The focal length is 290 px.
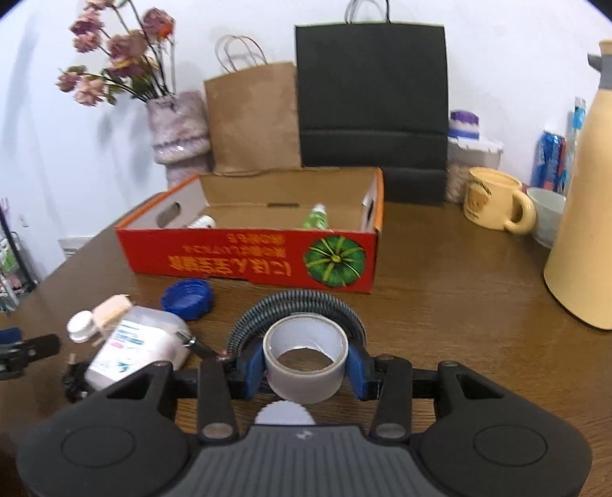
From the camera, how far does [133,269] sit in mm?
360

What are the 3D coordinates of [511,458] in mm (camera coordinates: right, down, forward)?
(41, 40, 35)

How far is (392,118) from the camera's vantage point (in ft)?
1.438

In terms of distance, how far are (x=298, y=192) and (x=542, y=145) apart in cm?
52.8

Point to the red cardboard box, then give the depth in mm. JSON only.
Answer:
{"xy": [265, 259], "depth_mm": 296}

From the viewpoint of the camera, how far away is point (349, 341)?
0.125 meters

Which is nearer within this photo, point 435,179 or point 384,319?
point 384,319

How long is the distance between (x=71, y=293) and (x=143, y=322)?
0.833ft

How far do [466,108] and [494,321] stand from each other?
0.462 meters

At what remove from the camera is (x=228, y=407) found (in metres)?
0.062

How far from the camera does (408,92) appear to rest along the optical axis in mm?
409

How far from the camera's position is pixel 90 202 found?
83.7cm

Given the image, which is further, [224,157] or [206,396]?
[224,157]

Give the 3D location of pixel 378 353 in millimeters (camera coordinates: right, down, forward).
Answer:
(59, 85, 224)

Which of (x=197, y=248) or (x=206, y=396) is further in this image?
(x=197, y=248)

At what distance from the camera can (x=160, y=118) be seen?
0.506 metres

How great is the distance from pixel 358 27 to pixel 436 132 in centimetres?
22.1

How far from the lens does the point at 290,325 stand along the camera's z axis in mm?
140

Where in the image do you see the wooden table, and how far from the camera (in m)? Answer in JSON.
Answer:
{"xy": [443, 299], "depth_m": 0.274}
